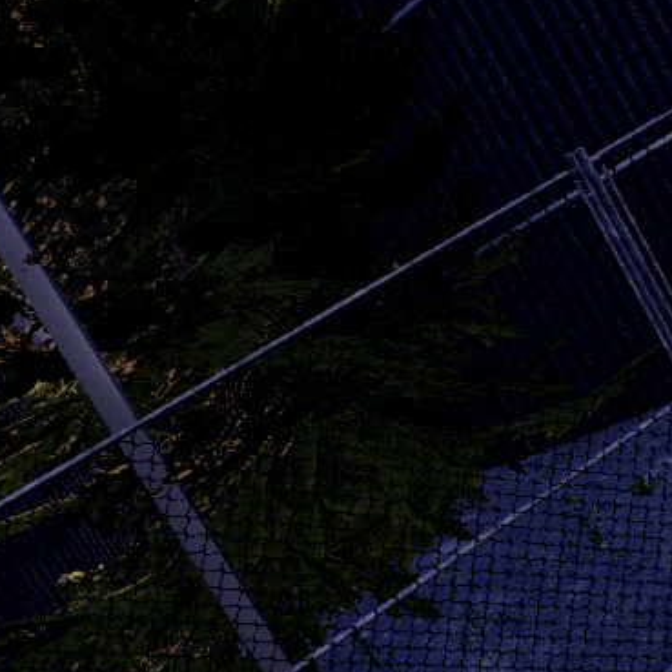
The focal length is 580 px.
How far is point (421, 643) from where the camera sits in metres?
5.34

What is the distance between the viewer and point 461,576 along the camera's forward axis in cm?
618

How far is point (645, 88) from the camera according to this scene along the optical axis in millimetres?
7345

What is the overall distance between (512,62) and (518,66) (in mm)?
83

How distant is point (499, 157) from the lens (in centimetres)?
786

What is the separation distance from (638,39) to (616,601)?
20.9 feet

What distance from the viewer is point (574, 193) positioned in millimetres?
7630

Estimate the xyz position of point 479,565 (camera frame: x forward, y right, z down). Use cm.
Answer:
(620, 158, 256)

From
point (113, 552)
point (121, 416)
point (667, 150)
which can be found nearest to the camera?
point (121, 416)

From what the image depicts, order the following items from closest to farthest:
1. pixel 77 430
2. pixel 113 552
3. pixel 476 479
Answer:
pixel 476 479, pixel 77 430, pixel 113 552

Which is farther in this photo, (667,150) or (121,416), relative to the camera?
(667,150)

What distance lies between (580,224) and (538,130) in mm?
1293

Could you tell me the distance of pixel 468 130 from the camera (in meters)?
7.93

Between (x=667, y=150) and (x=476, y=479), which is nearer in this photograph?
(x=476, y=479)

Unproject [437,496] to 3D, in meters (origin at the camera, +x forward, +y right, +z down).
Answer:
(4.58, 0.82, 1.32)

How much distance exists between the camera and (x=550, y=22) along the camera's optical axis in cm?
748

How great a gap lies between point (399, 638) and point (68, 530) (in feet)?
21.6

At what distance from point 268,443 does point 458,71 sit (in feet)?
18.5

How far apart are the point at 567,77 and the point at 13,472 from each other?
770cm

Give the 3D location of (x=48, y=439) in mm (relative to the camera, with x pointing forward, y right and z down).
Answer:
(6075, -3074, 1143)

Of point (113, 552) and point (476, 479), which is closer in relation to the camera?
point (476, 479)

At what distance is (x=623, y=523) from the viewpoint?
5.49m

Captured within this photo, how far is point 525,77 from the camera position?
7.62 metres
